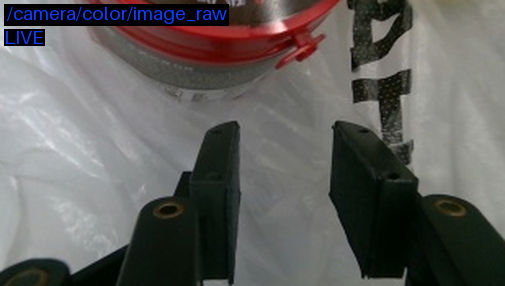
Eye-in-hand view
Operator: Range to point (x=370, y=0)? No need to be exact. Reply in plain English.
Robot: The scene depth at point (x=370, y=0) is 155 mm.
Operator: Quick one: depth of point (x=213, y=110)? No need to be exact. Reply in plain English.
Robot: Point (x=213, y=110) appears at a camera distance of 134 mm.
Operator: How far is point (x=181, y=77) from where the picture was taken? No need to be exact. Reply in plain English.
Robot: Point (x=181, y=77) appears at a camera distance of 86 mm.
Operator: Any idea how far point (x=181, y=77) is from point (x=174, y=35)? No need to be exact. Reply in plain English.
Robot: The 3D distance between point (x=181, y=77) and point (x=174, y=35) comes to 25 mm.
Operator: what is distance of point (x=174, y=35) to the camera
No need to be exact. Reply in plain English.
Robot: Point (x=174, y=35) has a depth from the camera of 62 mm.
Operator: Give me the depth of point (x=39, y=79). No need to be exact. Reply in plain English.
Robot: Point (x=39, y=79) is at a depth of 120 mm.
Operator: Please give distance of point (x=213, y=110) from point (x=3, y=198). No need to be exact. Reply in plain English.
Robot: Between point (x=213, y=110) and point (x=3, y=198), the distance is 74 mm.
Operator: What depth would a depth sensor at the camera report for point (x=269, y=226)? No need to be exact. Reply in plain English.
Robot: In camera coordinates, point (x=269, y=226) has a depth of 136 mm.
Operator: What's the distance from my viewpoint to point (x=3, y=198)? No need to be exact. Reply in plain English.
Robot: The depth of point (x=3, y=198) is 116 mm.
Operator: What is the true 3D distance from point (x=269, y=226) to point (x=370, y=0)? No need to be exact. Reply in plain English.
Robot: The distance from point (x=269, y=226) to point (x=370, y=0) is 107 mm.
